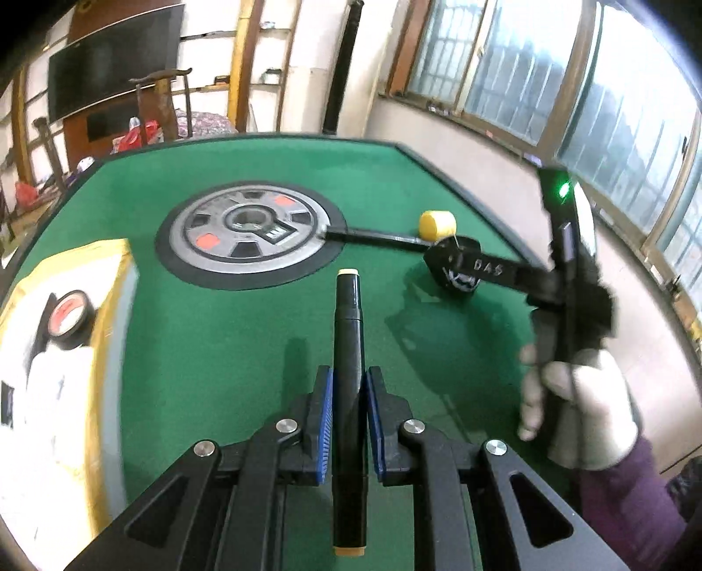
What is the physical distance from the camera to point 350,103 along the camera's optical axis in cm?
151.0

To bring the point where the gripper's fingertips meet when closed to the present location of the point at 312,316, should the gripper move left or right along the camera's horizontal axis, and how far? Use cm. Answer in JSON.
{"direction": "left", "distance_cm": 2.9}

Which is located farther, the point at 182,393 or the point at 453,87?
the point at 453,87

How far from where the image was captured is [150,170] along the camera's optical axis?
1.227ft

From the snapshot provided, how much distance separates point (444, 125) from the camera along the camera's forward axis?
1.228m

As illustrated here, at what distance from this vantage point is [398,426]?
0.078 m

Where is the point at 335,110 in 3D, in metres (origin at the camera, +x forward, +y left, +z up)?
(1.532, 0.078, 1.338)

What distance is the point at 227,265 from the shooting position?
241 mm

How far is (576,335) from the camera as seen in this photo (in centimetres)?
12.2

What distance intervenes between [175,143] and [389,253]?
1.958 feet

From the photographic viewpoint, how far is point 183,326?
0.188 m

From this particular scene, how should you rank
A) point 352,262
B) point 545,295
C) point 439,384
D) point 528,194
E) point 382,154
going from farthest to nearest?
point 528,194 > point 382,154 > point 352,262 > point 439,384 > point 545,295

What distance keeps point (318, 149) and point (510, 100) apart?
125.0 cm

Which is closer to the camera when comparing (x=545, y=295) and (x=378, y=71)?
(x=545, y=295)

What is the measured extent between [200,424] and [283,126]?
2.295 metres

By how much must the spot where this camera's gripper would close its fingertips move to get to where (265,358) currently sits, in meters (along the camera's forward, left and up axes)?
(0.057, 0.059, -0.006)

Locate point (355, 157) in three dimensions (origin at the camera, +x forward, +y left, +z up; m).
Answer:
(0.529, -0.018, 0.314)

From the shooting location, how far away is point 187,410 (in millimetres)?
146

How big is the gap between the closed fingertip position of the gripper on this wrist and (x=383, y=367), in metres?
0.078

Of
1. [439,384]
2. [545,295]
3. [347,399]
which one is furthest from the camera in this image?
[439,384]

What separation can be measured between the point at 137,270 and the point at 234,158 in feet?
1.086

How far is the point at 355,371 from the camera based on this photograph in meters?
0.111

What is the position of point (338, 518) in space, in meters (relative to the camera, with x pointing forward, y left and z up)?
(0.074, 0.003, -0.078)

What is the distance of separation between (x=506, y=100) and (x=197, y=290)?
5.361ft

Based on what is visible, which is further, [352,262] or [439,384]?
[352,262]

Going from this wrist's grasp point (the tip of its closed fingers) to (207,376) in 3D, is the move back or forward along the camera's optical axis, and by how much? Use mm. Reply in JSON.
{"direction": "forward", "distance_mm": 36}

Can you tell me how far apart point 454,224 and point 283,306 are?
23.8 centimetres
